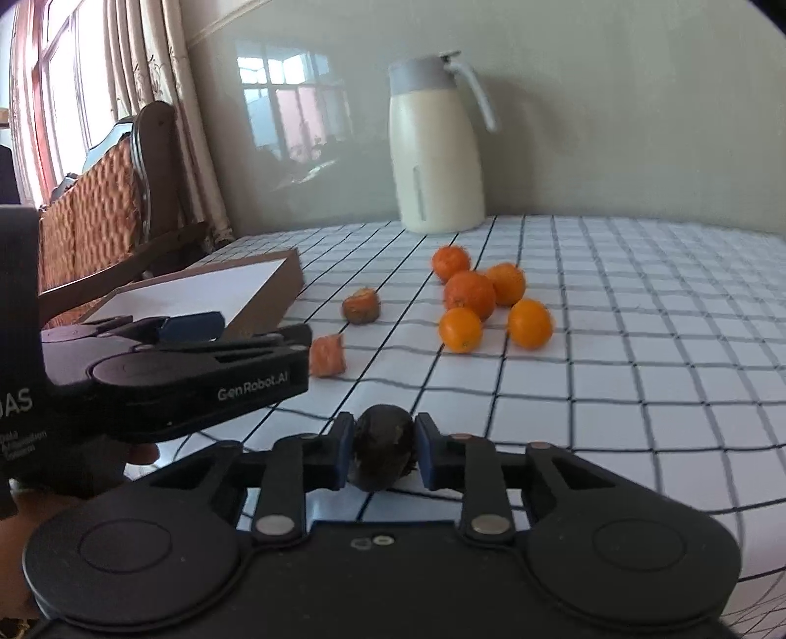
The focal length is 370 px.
Going straight from the brown fruit at (361, 307) to the white grid-pattern cloth at (659, 378) covers 10 inches.
The actual distance between the grey lid at (418, 74) and the cream thermos jug at (435, 156) is close to 5 inches.
Of the brown fruit at (361, 307) and the cream thermos jug, the one sitting further away is the cream thermos jug.
